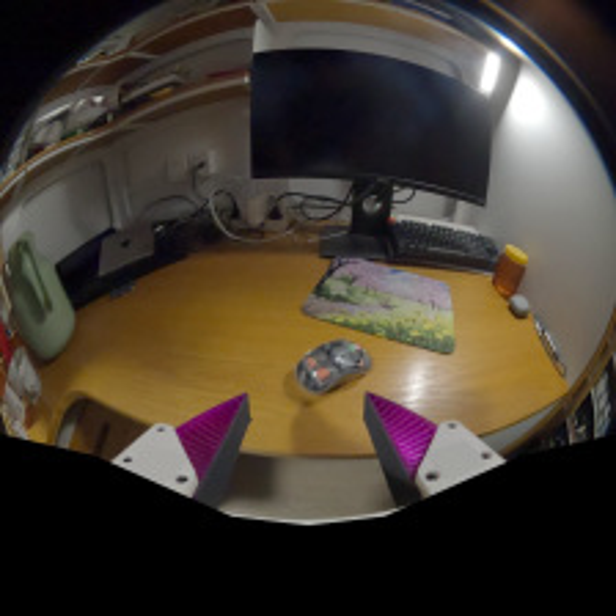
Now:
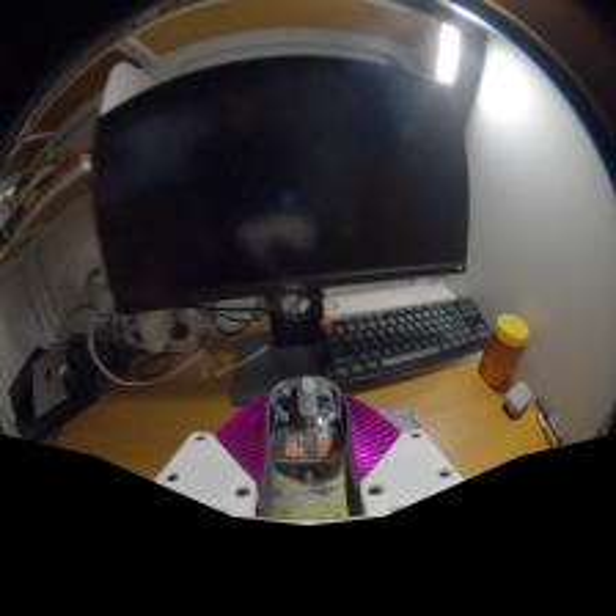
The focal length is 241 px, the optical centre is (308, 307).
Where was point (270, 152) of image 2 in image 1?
[382, 108]
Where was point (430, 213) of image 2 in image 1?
[464, 162]
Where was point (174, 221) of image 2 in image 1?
[320, 127]
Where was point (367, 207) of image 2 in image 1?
[428, 149]
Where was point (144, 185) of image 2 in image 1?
[302, 103]
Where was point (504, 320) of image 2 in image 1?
[510, 246]
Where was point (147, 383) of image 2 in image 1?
[243, 244]
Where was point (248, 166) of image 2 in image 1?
[369, 112]
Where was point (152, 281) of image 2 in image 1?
[293, 158]
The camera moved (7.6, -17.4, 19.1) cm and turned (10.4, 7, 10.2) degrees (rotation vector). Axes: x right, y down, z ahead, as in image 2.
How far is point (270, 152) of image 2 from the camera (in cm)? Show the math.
In image 1: (382, 108)
Lens distortion: too large to triangulate
Depth by eye ~ 22.5 cm
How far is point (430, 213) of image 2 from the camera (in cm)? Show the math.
In image 1: (464, 162)
Lens distortion: too large to triangulate
Depth by eye ~ 28.4 cm
